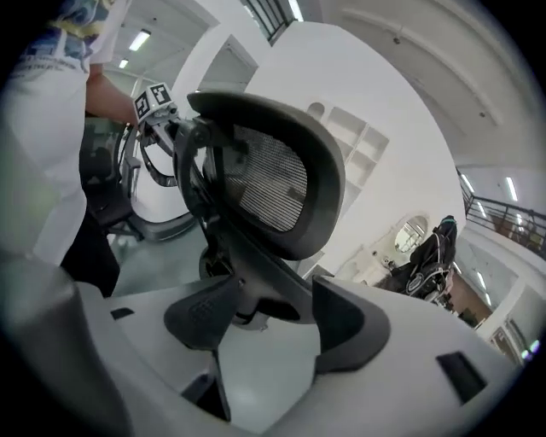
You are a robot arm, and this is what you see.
the spot at <316, 256> observed depth:
124.7 cm
estimated depth of the spot at <169, 127>:
22.7 cm
camera depth of the spot at <323, 113>:
113.0 cm
the spot at <173, 247> vs the spot at <195, 238> closest:
the spot at <173, 247>
